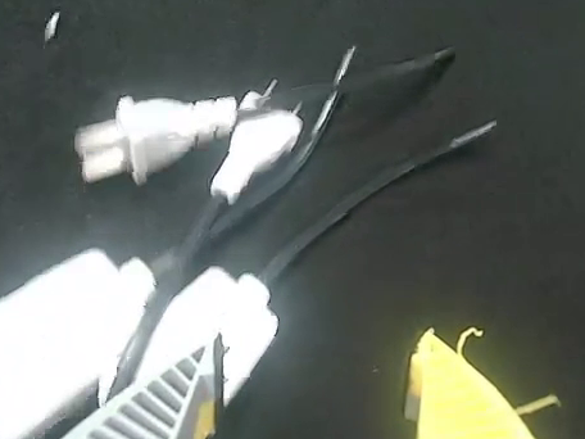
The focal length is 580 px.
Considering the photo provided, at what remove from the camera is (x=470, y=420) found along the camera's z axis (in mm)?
95

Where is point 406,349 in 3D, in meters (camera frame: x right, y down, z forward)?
(0.039, 0.045, 0.202)

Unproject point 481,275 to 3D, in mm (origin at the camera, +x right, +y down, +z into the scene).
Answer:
(72, 21, 225)

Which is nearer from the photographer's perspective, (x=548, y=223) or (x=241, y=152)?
(x=241, y=152)

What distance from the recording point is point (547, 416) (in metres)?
0.207

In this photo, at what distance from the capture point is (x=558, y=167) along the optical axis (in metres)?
0.262

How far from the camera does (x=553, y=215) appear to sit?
0.249 metres

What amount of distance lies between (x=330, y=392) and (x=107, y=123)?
0.121 meters

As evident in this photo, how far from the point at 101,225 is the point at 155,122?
0.129 ft

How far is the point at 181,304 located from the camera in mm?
170

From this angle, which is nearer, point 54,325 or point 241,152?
point 54,325

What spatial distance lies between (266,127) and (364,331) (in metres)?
0.082

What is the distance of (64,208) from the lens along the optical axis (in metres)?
0.190

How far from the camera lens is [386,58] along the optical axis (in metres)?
0.261

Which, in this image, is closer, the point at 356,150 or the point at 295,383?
the point at 295,383

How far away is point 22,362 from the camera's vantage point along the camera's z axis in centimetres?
15.1

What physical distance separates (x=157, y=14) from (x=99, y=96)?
0.046m
